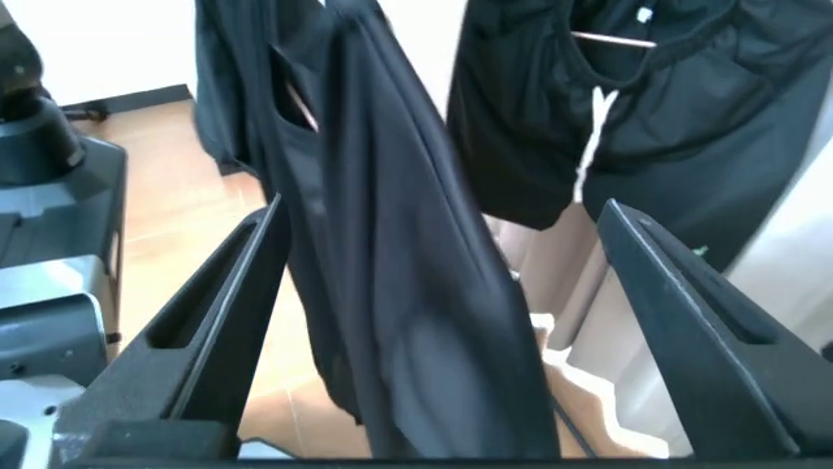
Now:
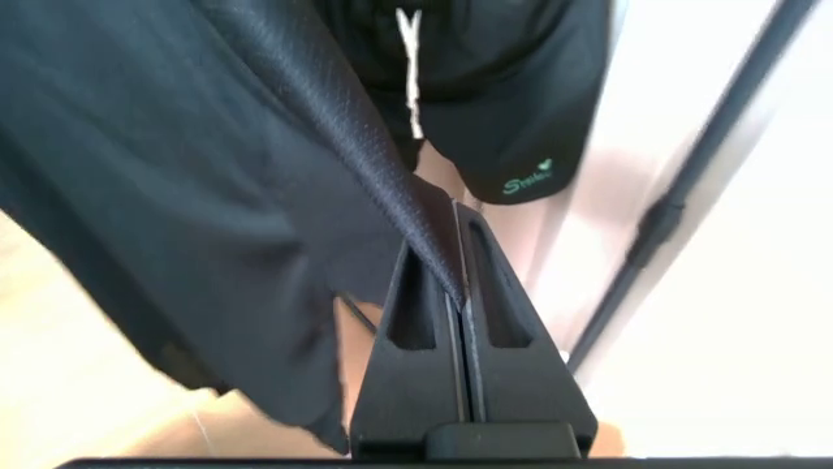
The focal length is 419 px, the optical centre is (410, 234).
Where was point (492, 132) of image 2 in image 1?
[652, 209]
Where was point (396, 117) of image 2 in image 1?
[558, 178]
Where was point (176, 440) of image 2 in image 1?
[268, 416]
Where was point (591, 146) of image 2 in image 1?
[755, 245]
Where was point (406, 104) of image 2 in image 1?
[576, 169]
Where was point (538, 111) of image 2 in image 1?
[708, 198]
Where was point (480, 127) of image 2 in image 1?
[640, 201]
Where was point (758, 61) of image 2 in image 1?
out of view
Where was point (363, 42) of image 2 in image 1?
[549, 107]
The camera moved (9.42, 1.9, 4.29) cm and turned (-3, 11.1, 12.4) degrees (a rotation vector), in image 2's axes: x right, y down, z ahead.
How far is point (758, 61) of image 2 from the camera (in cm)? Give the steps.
Same point in image 1: out of view, so can't triangulate
Depth by eye ≈ 28.2 cm
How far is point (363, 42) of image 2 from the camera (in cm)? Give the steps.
Same point in image 1: (549, 107)
Lens distortion: small
With the camera's turn undone = (549, 107) rotated by (3, -11.1, -12.4) degrees = (434, 70)
Shift in x = 434 - 363 = 71 px
Pixels from centre = 434 - 410 = 24 px
Depth = (focal length × move right - pixels from centre × move ahead) / shift = (419 × 9.42 - 24 × 4.29) / 71 = (3946.98 - 102.96) / 71 = 3844.02 / 71 = 54.1 cm
